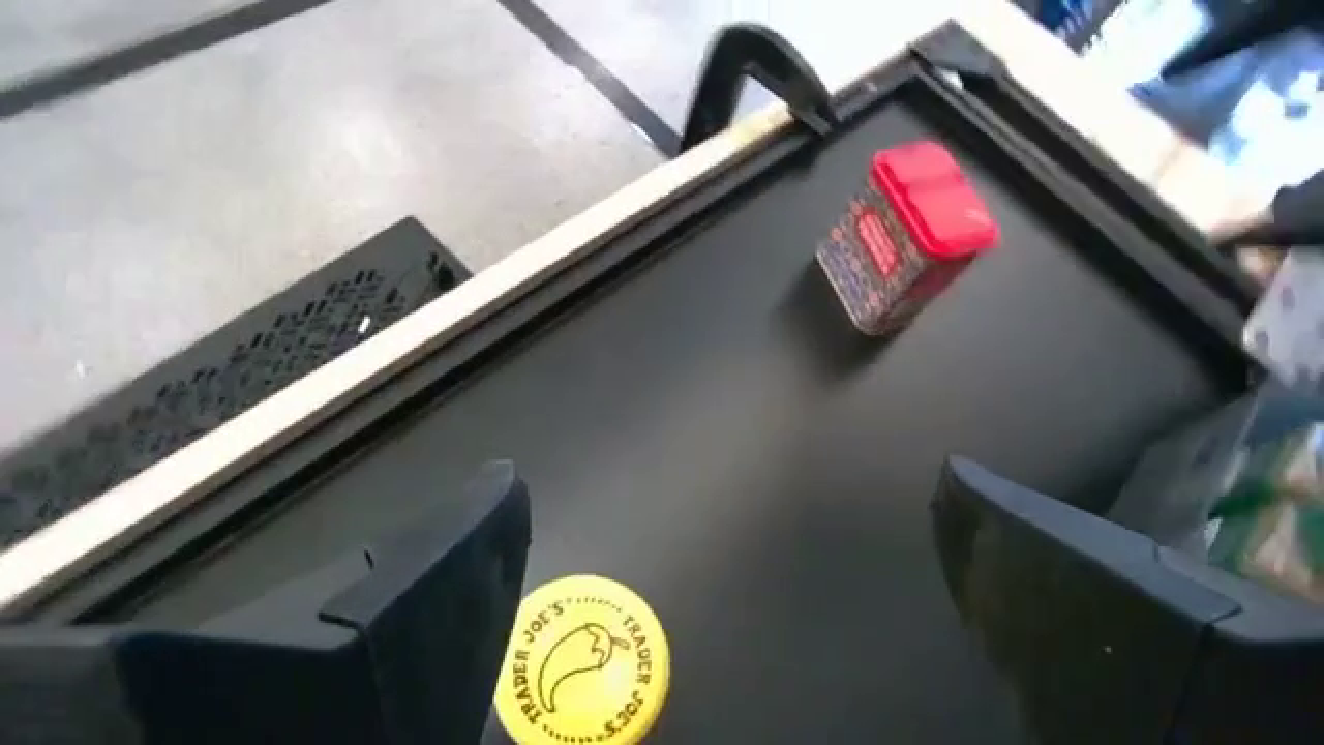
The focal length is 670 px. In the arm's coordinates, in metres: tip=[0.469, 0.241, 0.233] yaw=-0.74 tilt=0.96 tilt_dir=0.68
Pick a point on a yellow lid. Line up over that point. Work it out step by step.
Yellow lid: pixel (590, 659)
Where the gripper would land: (638, 626)
Offset right in the image ~ -0.012 m
Offset up in the image ~ -0.009 m
Image right, in the arm's axes = (cos(yaw), sin(yaw)) = (cos(-0.74), sin(-0.74)) = (0.738, -0.674)
Image up, in the arm's axes = (-sin(yaw), cos(yaw)) = (0.674, 0.738)
Move = offset right * image right + offset up * image up = -0.012 * (0.738, -0.674) + (-0.009) * (0.674, 0.738) = (-0.015, 0.001) m
New position = tip + move = (0.469, 0.241) + (-0.015, 0.001) = (0.454, 0.242) m
Distance to move = sqrt((-0.015)**2 + 0.001**2) = 0.015 m
Lined up to begin with (within 0.02 m)? 0.015 < 0.02, so yes
